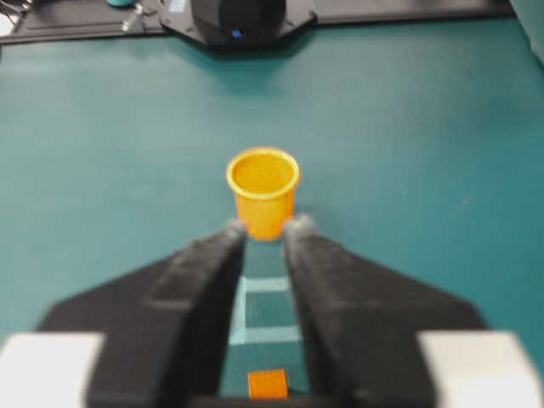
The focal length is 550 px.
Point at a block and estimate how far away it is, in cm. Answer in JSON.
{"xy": [268, 385], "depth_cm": 35.6}
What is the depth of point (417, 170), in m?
0.533
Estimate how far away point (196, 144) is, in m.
0.567
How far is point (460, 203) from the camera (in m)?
0.502
